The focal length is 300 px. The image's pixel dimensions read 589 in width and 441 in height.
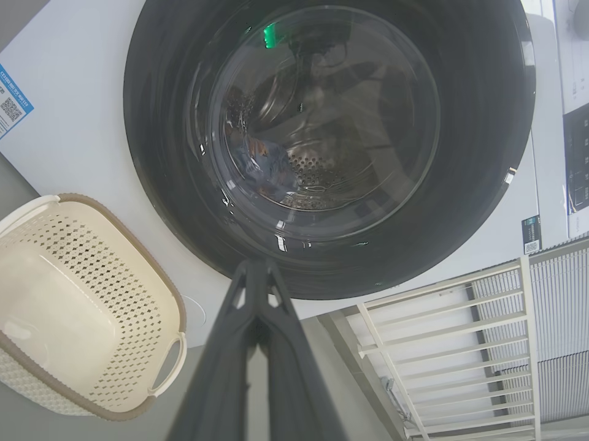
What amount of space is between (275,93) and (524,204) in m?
0.370

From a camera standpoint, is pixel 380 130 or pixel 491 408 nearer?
pixel 380 130

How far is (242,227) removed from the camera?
0.452 m

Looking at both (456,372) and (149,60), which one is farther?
(456,372)

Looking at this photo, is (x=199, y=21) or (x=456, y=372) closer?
(x=199, y=21)

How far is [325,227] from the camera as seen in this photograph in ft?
1.570

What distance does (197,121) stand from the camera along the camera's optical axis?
381mm

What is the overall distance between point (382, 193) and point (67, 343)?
21.15 inches

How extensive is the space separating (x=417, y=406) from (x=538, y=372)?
0.823m

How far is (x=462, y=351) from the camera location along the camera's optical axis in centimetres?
191.4

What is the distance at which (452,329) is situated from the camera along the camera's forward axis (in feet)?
5.998

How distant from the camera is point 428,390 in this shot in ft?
6.899

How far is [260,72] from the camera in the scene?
382 mm

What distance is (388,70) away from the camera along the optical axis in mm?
372

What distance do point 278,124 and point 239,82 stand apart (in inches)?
2.97

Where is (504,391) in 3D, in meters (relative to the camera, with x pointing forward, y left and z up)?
(2.071, -1.444, -1.183)

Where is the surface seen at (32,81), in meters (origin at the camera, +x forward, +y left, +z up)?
(0.363, 0.348, 0.188)

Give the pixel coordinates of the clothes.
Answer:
(265, 168)
